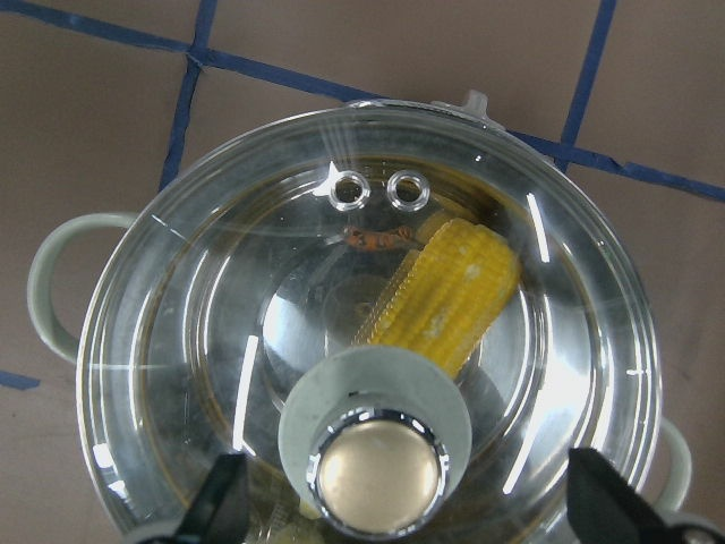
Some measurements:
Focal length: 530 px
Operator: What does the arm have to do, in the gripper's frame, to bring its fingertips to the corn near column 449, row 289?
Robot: right by 27 millimetres, up by 39 millimetres, forward by 92 millimetres
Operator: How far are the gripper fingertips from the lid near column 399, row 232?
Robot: about 155 millimetres
